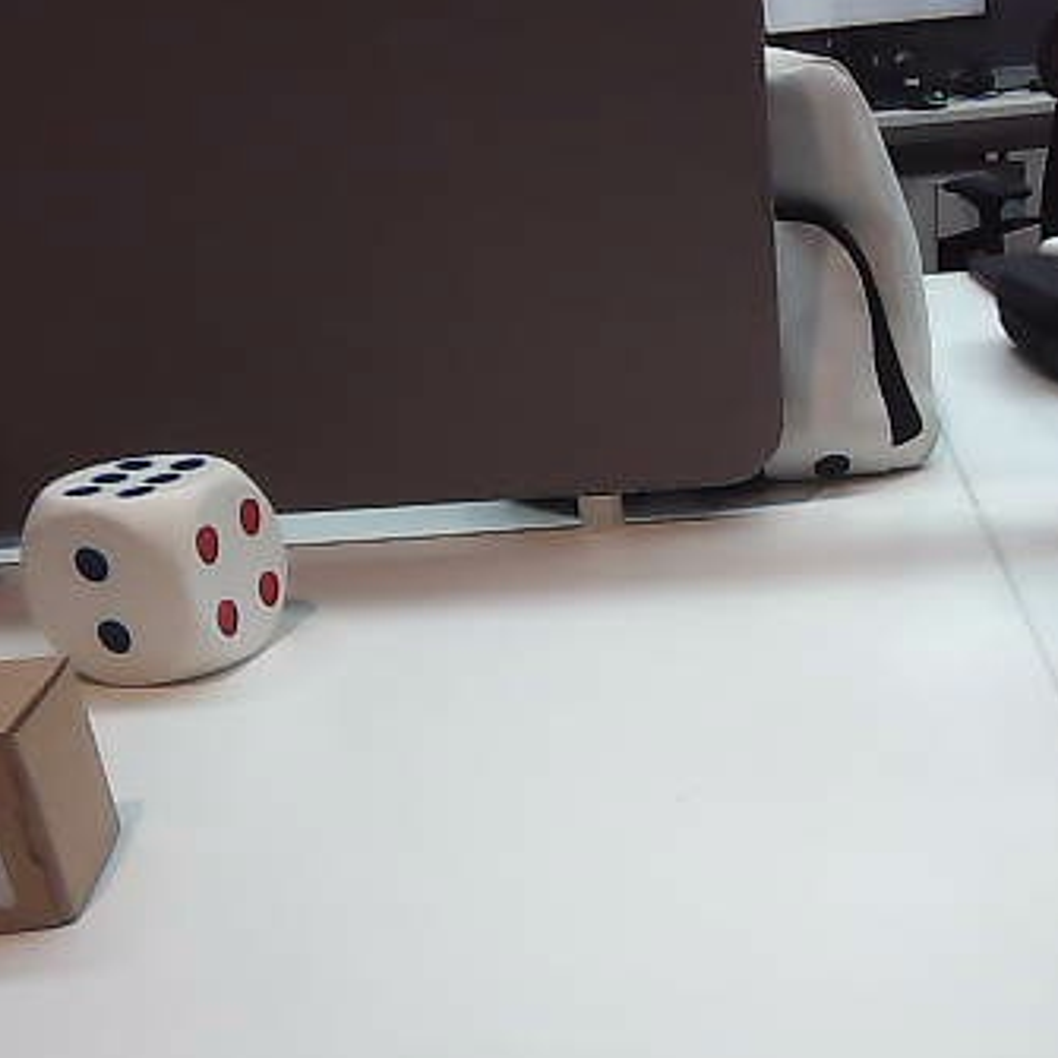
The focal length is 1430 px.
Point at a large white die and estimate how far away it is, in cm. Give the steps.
Position in the image: (150, 554)
Endpoints: (154, 456), (154, 683)
Apparent size = 683 - 456 = 227 px
Actual size ~ 10.1 cm
Distance from the camera = focal length * actual size / apparent size = 1430 * 10.1 / 227 = 63.6 cm
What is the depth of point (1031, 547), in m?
0.693
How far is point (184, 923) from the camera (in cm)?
44.6
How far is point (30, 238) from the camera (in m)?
0.696
